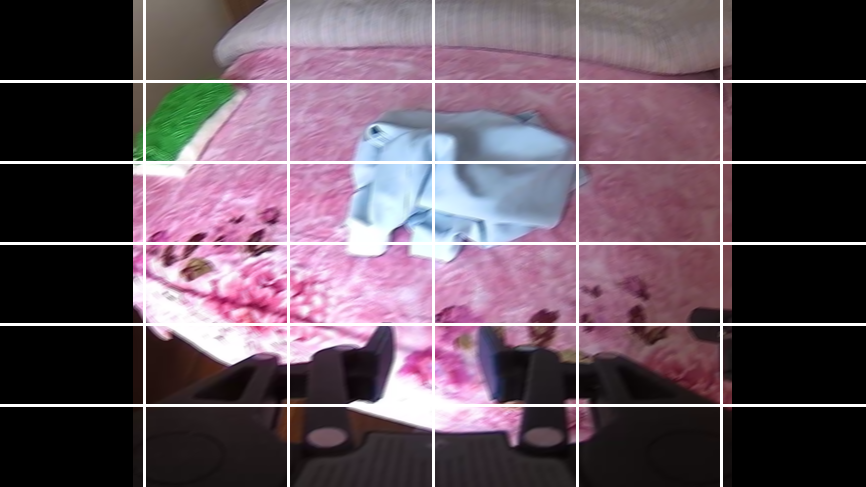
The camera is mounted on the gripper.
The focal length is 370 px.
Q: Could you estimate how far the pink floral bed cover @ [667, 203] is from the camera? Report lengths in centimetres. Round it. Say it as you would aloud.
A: fifty-eight centimetres
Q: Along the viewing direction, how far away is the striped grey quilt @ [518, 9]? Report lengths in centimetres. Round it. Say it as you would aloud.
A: eighty-one centimetres
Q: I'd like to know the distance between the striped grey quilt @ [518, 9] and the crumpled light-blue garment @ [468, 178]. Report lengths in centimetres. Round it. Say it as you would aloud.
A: sixty-one centimetres
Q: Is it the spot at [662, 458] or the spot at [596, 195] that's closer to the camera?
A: the spot at [662, 458]
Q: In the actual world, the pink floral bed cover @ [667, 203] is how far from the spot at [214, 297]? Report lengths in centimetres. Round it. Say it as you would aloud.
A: eighty-two centimetres
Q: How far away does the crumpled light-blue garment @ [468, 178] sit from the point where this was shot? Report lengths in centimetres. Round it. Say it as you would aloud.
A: fifty-three centimetres
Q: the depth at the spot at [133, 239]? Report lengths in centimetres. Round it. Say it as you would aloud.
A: sixty-three centimetres
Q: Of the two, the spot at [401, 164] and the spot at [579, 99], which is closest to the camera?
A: the spot at [401, 164]
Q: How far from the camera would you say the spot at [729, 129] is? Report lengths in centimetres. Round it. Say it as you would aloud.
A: sixty-eight centimetres
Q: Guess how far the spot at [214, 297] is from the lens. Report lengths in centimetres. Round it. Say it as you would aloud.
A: fifty-five centimetres
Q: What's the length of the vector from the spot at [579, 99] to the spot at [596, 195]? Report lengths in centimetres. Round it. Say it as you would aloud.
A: thirty centimetres
